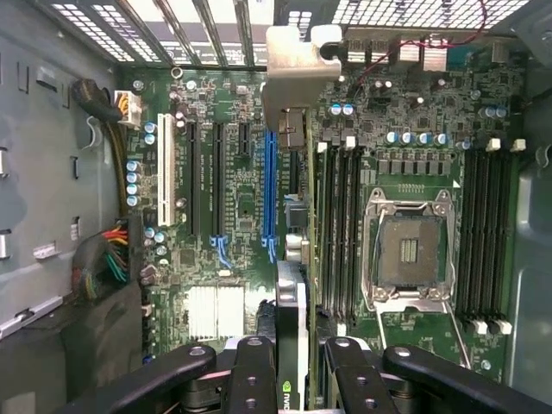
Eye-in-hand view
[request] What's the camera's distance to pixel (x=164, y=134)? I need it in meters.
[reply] I'd estimate 0.259 m.
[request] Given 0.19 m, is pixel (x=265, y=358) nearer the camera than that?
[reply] Yes
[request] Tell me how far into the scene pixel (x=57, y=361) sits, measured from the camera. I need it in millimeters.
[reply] Roughly 161 mm.
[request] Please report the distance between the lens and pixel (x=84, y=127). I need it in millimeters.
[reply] The camera is 223 mm from pixel (x=84, y=127).
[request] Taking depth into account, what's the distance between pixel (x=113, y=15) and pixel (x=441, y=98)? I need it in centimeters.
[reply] The distance is about 24.1 cm.
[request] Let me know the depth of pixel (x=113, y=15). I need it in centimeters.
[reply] About 18.2 cm from the camera.
